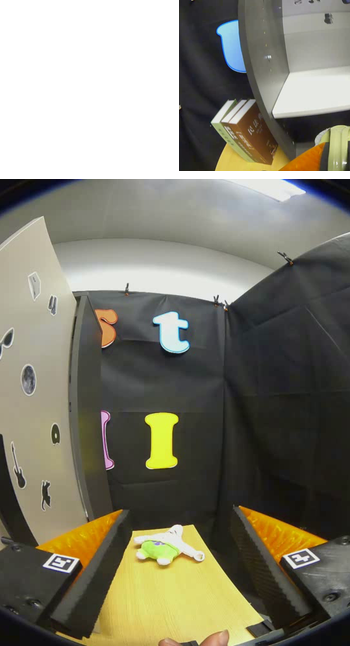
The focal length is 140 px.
How far back from the lens is pixel (330, 90)? Use inches.
=> 12.1
How far off is pixel (285, 167) from whoever took this picture? Use inches.
=> 3.7
how far apart pixel (322, 36) and the cabinet at pixel (266, 64)
Use inches.
=> 11.1
depth from camera for the cabinet at pixel (266, 64)
Use inches.
=> 11.8
Estimate depth: pixel (236, 114). Use inches.
=> 18.2
Report the depth value at pixel (239, 96). Use inches.
=> 31.7
Distance of pixel (296, 74) from the lens? Use inches.
=> 19.1
